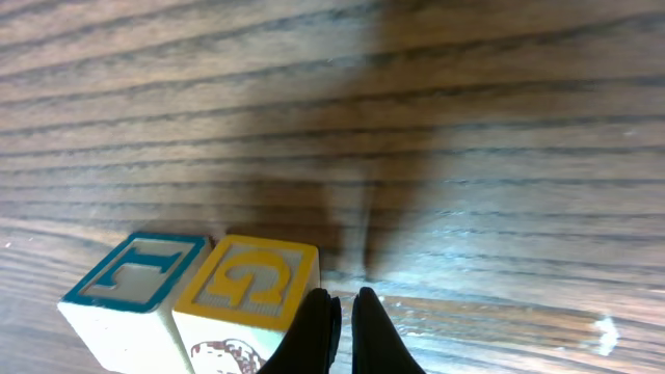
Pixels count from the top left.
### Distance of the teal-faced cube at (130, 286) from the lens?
9.1 cm

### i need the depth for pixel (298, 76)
7.4 cm

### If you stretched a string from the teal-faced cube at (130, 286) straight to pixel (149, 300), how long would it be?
0.9 cm

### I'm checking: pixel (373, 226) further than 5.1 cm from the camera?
yes

